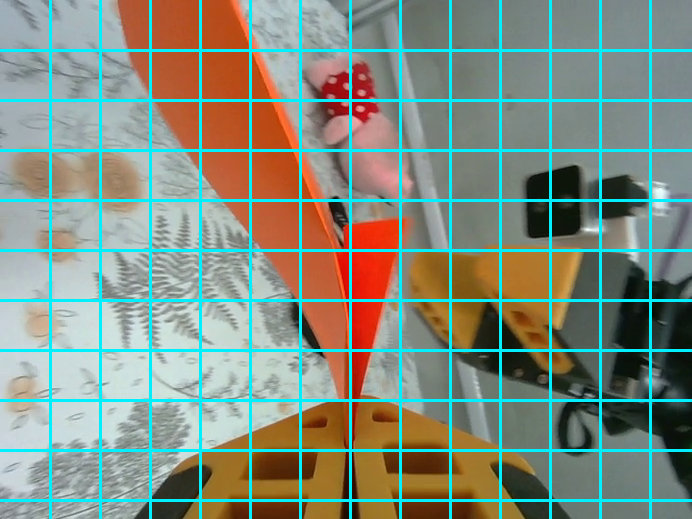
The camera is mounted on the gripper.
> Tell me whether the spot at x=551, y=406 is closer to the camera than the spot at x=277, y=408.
No.
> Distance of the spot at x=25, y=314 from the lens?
211 millimetres.
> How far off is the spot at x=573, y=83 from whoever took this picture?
619 millimetres.
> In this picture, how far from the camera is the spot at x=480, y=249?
703 millimetres.
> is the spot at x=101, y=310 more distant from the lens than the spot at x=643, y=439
No.
